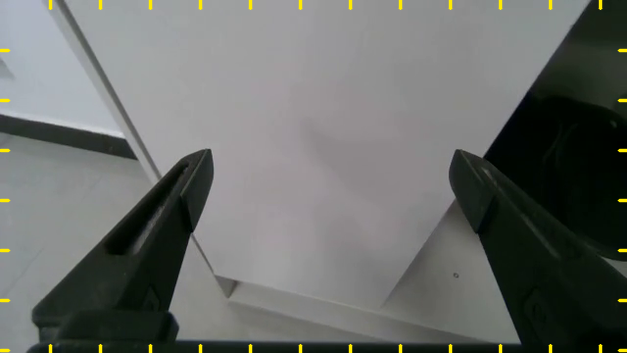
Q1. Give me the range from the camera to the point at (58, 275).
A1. I'd estimate 0.578 meters.

